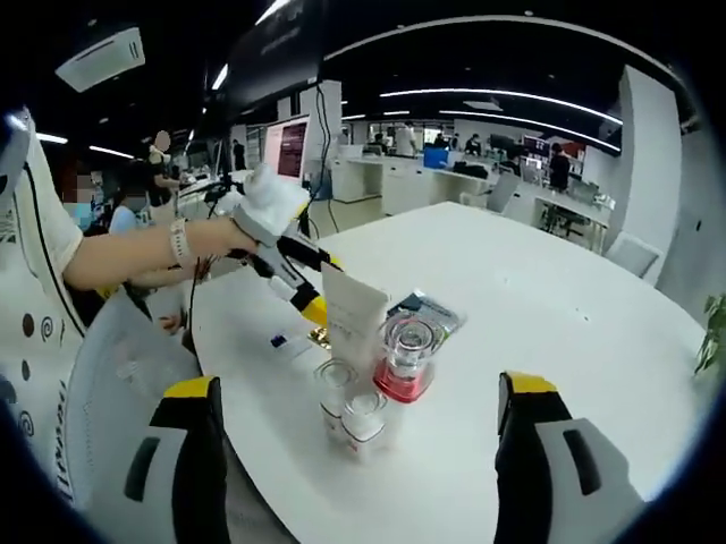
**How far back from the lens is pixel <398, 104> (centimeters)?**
About 437.8 cm

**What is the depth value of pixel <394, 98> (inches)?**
About 169.6 in

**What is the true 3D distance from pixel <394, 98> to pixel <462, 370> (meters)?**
About 5.735 m

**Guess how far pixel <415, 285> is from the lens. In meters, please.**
About 0.485 m

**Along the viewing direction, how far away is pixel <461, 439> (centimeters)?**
About 20.6 cm

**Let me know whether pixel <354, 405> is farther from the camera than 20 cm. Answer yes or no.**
No

